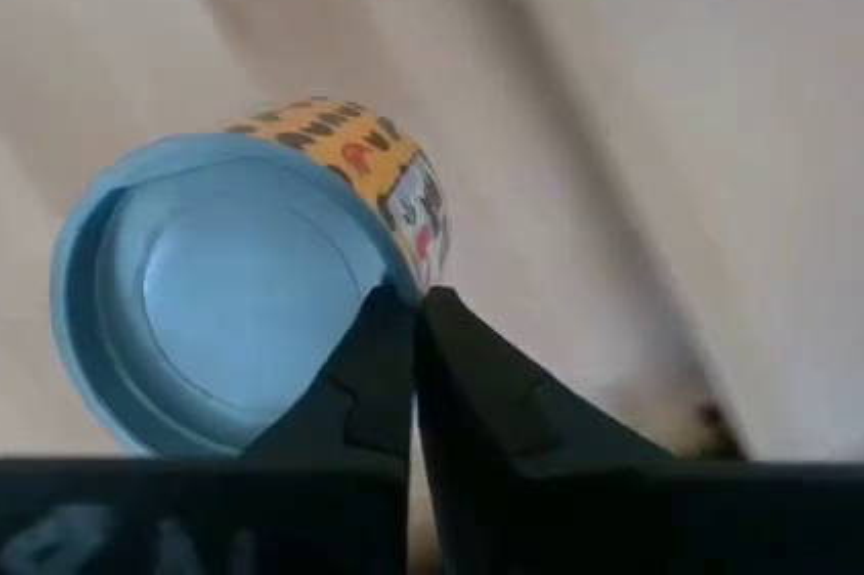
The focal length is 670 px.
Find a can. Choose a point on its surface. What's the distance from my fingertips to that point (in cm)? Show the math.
Where the fingertips would meet: pixel (407, 317), depth ≈ 10.9 cm
Can: pixel (232, 238), depth ≈ 11.9 cm
Ahead = object depth - fingertip depth = 11.9 - 10.9 = 1.0 cm
Right of the fingertips ≈ -3.0 cm
Down from the fingertips ≈ -1.2 cm
Distance = √(ahead² + right² + down²) = √(1.0² + (-3.0)² + (-1.2)²) = 3.4 cm
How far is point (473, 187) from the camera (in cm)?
24.7
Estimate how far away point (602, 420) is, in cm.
6.3
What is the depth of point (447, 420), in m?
0.080
